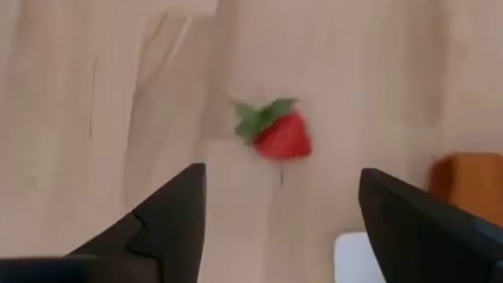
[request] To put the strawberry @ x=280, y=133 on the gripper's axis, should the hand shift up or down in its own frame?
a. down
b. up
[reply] a.
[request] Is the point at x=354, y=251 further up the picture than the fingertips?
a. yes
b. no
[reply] b.
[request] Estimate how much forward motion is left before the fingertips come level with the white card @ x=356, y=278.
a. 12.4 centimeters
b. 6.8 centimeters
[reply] b.
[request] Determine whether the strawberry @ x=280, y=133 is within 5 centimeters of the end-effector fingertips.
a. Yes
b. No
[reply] b.
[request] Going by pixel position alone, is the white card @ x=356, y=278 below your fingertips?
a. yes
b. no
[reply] a.
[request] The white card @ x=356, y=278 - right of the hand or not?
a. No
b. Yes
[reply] b.
